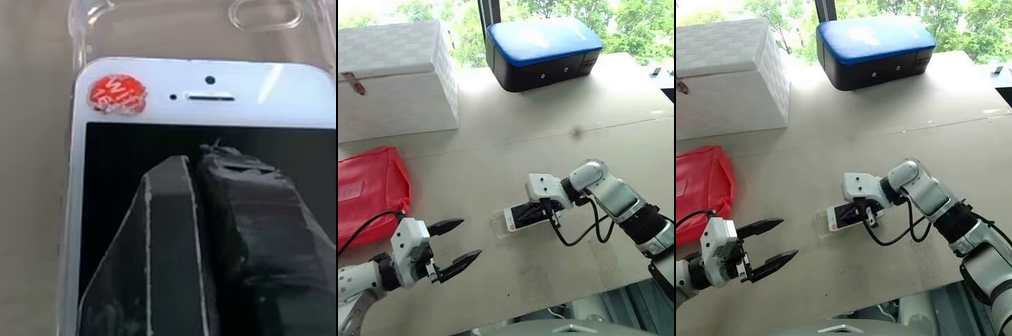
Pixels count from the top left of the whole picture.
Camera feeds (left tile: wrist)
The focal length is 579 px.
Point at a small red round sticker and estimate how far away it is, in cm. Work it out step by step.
Location: (111, 91)
Edge pixels: (89, 94), (145, 94)
Apparent size = 145 - 89 = 56 px
True size ~ 1.2 cm
Depth = focal length * true size / apparent size = 579 * 1.2 / 56 = 12.4 cm
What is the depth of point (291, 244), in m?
0.062
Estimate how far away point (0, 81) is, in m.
0.138
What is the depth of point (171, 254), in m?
0.064
